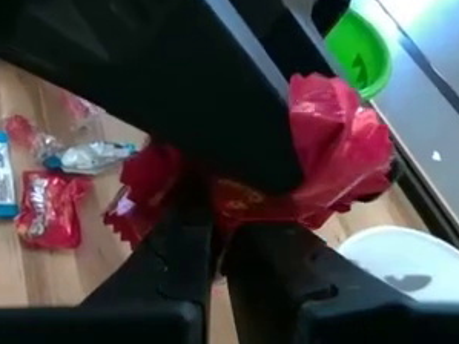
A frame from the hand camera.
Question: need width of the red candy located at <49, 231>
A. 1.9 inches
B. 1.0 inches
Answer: A

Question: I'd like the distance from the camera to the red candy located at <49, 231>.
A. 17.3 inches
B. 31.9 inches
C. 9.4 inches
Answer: A

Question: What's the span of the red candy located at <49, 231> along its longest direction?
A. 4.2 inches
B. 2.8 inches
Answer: B

